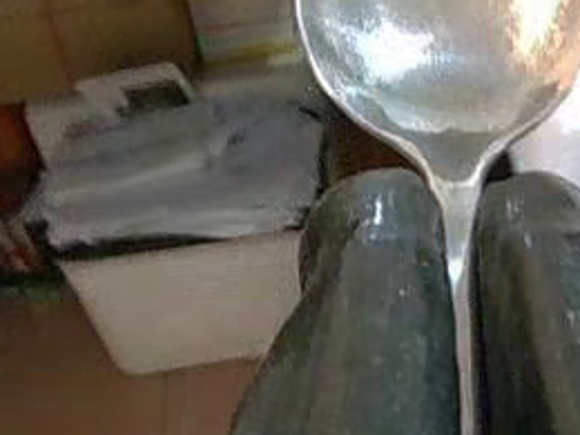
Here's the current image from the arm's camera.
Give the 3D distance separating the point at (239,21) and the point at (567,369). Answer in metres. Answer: 1.18 metres
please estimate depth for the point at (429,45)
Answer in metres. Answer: 0.11 metres
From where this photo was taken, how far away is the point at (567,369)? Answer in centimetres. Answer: 6 centimetres
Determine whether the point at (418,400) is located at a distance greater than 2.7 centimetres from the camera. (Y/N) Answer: Y
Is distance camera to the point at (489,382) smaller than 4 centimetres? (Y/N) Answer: N
